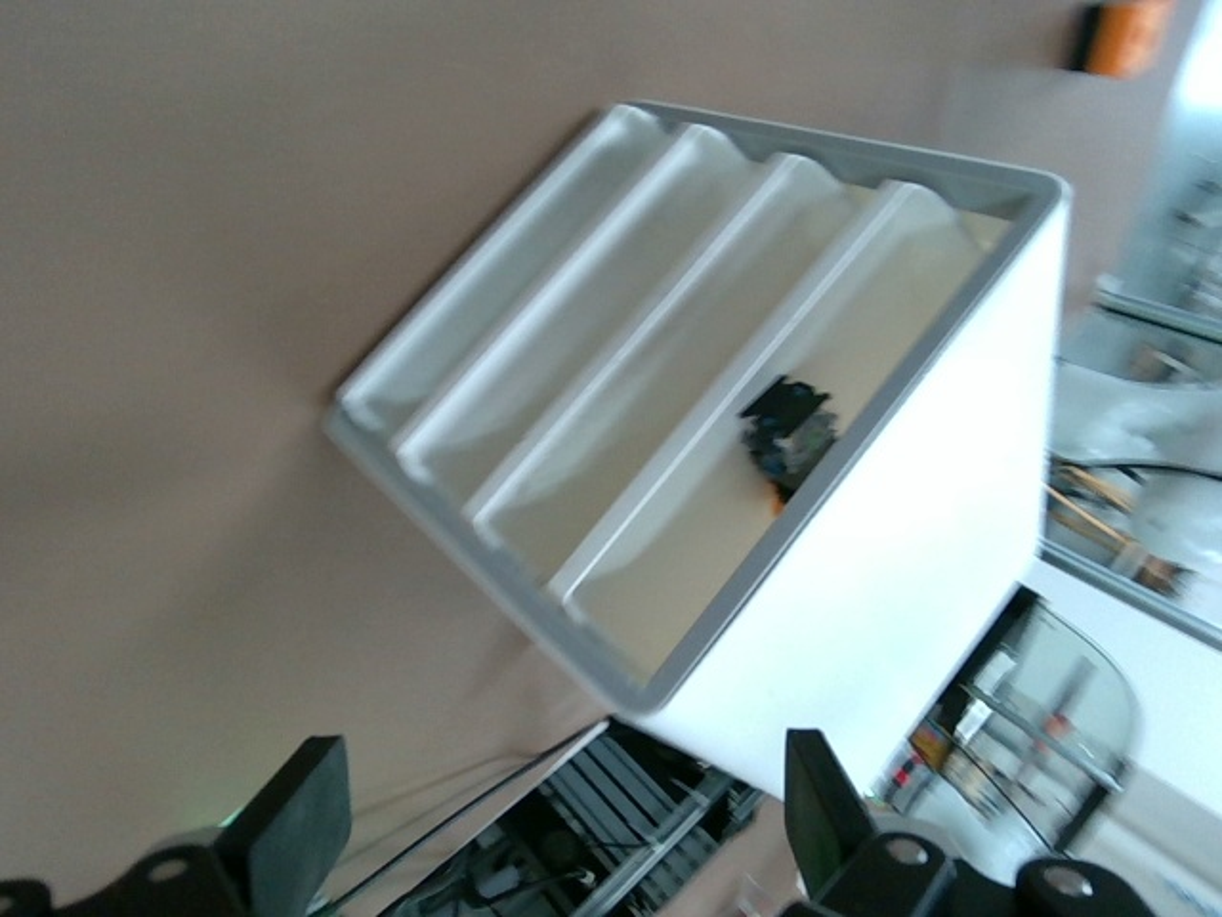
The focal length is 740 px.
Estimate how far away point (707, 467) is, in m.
0.33
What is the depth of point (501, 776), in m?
0.74
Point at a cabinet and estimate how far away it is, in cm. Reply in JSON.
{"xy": [917, 537], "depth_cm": 35.2}
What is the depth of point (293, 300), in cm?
39.5
